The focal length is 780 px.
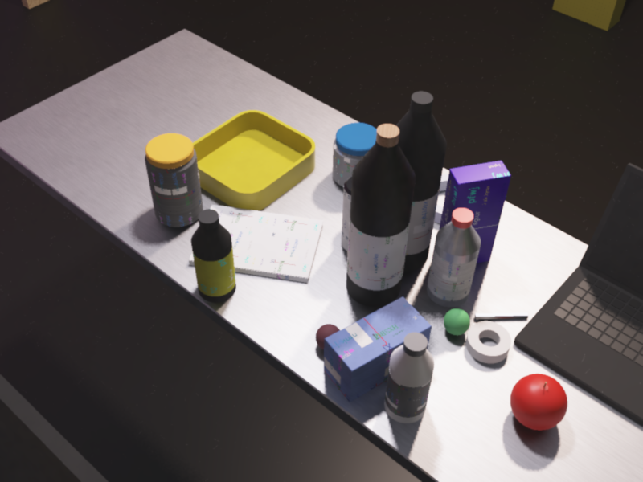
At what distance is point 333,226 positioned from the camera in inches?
53.02

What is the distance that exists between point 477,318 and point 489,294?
0.060m

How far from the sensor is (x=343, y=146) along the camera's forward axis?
1353 millimetres

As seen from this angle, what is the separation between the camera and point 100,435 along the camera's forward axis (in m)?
2.011

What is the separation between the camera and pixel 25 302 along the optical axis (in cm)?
231.3

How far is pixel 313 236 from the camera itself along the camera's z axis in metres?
1.314

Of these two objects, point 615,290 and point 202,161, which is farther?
point 202,161

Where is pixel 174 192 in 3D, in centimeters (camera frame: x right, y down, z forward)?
(-23.9, -7.9, 127.7)

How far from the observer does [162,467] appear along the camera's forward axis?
194.9 centimetres

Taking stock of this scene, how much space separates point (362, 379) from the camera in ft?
3.545

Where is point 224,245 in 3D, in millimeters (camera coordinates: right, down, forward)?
(-142, 7, 1152)

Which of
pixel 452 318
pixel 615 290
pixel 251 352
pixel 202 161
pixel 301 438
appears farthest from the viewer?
pixel 251 352

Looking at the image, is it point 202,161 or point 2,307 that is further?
point 2,307

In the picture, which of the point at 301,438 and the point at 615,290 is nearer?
the point at 615,290

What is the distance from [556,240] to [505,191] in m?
0.204

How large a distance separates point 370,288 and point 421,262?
0.414ft

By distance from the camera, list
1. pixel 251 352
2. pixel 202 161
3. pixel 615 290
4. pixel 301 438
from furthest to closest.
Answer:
pixel 251 352, pixel 301 438, pixel 202 161, pixel 615 290

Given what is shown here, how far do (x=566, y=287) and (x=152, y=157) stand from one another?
0.687 m

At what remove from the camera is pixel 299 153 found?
1.478 meters

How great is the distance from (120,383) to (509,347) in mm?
1291

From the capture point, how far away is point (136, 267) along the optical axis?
2.418 m

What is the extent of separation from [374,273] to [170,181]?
0.364 metres

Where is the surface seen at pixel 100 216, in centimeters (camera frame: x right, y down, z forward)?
(-38.2, -4.2, 135.6)
